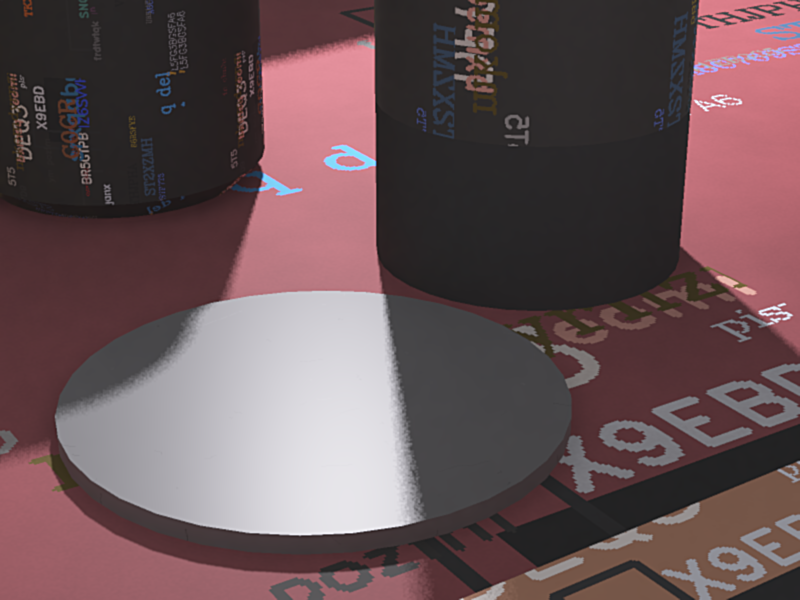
farther target (the coaster @ (313, 422), the spot at (641, 209)) ... the spot at (641, 209)
the spot at (37, 552) or the spot at (764, 59) farther away ... the spot at (764, 59)
the coaster @ (313, 422) to the spot at (473, 209) straight line ... 7.5 cm
measured depth of the spot at (519, 465) ... 30.5 cm
the spot at (623, 402) depth ... 33.6 cm
